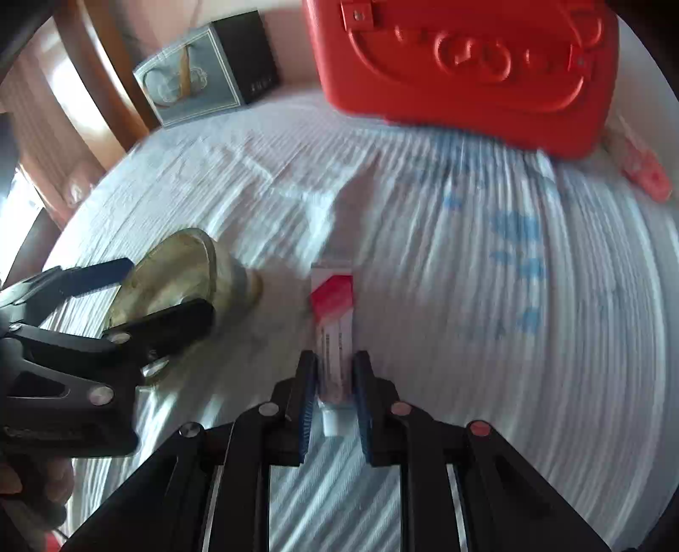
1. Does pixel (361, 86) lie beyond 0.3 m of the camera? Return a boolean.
false
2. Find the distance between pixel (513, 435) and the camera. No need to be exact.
Estimated at 0.09 m.
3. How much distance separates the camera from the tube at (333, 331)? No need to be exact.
I'd estimate 0.13 m.
